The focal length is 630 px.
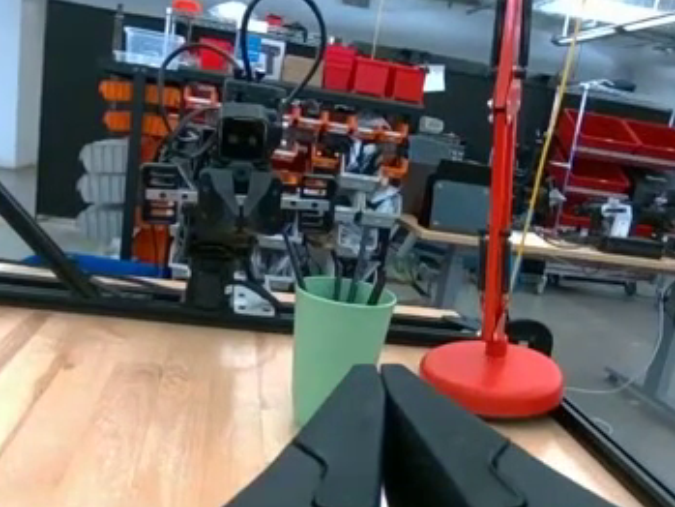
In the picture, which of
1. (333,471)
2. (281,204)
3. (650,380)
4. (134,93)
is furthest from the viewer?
(650,380)

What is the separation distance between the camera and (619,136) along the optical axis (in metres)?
4.48

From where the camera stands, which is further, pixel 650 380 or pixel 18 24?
pixel 18 24

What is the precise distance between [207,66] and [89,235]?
3.030 ft

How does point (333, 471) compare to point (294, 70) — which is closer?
point (333, 471)

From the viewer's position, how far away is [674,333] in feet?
9.57

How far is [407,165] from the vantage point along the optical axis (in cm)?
236.4

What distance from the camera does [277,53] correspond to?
7.447 ft

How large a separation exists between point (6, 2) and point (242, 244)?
185.13 inches

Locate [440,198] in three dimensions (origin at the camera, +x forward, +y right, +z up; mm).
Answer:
(2309, 368, 197)

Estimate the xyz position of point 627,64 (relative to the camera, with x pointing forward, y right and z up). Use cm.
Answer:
(505.0, 225.5, 146.4)

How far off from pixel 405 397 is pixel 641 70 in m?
5.70

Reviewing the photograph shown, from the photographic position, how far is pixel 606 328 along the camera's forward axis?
410.7cm

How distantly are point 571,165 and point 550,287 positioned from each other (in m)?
1.01

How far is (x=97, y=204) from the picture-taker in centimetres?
265.7

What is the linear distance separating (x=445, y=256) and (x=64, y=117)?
2.55 m

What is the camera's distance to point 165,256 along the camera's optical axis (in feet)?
8.51

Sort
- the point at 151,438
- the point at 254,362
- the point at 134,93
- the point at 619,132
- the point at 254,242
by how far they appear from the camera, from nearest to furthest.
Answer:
the point at 151,438 < the point at 254,362 < the point at 254,242 < the point at 134,93 < the point at 619,132

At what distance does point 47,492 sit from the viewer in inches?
15.63

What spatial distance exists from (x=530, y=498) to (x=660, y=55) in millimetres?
5801

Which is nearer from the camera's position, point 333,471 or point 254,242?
point 333,471

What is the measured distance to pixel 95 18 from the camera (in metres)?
3.87

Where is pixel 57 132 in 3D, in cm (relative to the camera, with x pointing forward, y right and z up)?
(383.6, -172.9, 74.1)
